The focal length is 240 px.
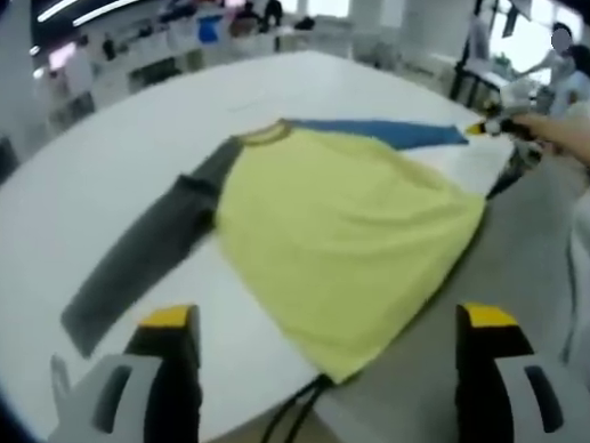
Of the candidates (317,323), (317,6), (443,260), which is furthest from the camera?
(317,6)

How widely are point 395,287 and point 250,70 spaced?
966 millimetres

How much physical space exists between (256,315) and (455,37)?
4.80 meters

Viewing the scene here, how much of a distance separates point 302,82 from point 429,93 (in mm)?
485

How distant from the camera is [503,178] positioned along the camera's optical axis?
1.294 ft

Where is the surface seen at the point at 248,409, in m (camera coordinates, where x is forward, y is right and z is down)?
(0.174, -0.050, 0.175)

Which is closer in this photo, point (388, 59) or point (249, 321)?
point (249, 321)

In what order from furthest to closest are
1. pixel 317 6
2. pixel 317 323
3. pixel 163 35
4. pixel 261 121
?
pixel 317 6, pixel 163 35, pixel 261 121, pixel 317 323

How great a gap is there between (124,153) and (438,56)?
108.69 inches

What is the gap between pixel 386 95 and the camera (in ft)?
2.16

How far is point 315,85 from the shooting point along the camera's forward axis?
0.70m

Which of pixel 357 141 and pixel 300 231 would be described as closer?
pixel 300 231

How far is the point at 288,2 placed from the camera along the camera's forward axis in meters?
3.76

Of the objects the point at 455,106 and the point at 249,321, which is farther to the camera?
the point at 455,106

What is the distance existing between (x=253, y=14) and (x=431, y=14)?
3.27 m

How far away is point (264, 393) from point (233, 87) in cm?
81.2

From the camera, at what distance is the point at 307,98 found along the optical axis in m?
0.62

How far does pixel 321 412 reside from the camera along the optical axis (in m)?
0.17

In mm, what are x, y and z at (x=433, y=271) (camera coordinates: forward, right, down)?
(261, 168, 64)

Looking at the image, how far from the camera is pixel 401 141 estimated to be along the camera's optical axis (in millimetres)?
461

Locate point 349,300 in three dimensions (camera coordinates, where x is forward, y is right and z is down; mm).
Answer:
(245, 56, 85)

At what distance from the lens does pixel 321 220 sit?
320 mm

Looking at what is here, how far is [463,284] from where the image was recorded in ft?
0.80
